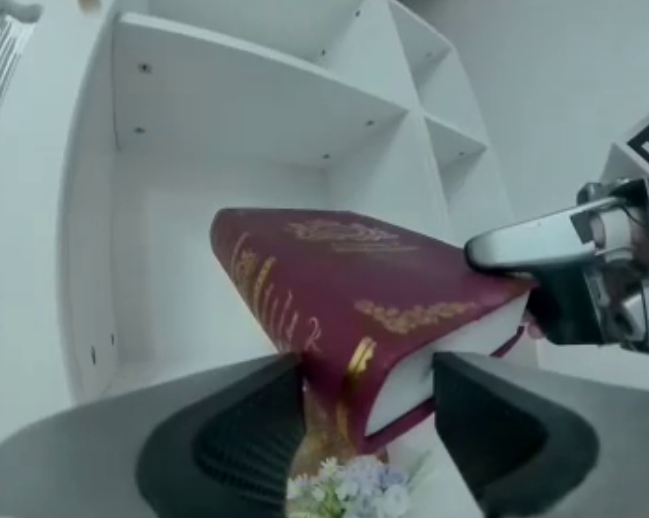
> Which is nearer to the camera, would you say: the book located at (345,276) or the surface at (364,109)?
It's the book located at (345,276).
> Where along the depth axis is the surface at (403,425), counting from the camera?
It's about 11.4 cm away.
